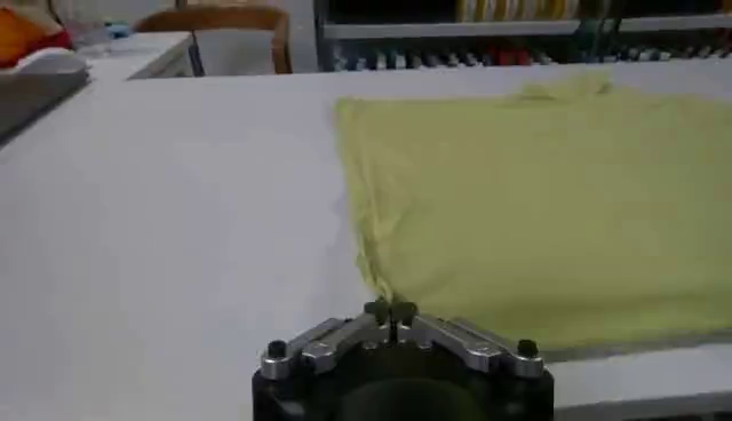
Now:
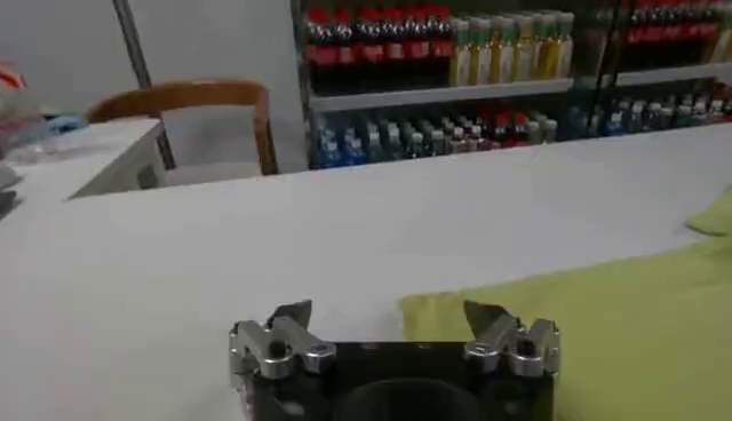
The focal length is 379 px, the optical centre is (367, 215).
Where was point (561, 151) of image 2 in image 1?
[496, 72]
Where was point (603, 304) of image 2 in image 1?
[447, 151]
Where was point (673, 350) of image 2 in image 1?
[468, 170]
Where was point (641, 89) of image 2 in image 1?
[656, 37]
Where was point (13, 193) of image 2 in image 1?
[85, 74]
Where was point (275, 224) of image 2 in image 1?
[262, 102]
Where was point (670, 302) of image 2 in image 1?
[489, 152]
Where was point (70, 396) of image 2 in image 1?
[135, 165]
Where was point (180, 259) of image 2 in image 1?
[197, 116]
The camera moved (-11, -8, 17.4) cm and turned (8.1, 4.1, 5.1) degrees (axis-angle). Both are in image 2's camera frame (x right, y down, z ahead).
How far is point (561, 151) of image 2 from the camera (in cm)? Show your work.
Match in image 1: (496, 72)
Lens distortion: small
Without the rotation = (496, 72) rotated by (-8.1, -4.1, -5.1) degrees = (452, 124)
Shift in x = 452 − 561 = -109 px
Pixels from centre = 452 − 367 = 85 px
Depth = (focal length × move right − pixels from centre × move ahead) / shift = (379 × (-11) − 85 × 17.4) / (-109) = (-4169 − 1479) / (-109) = -5648 / (-109) = 51.8 cm
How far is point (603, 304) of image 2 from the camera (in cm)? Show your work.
Match in image 1: (447, 151)
Lens distortion: small
Without the rotation = (447, 151) rotated by (-8.1, -4.1, -5.1) degrees = (415, 200)
Shift in x = 415 − 603 = -188 px
Pixels from centre = 415 − 367 = 48 px
Depth = (focal length × move right − pixels from centre × move ahead) / shift = (379 × (-11) − 48 × 17.4) / (-188) = (-4169 − 835.2) / (-188) = -5004.2 / (-188) = 26.6 cm
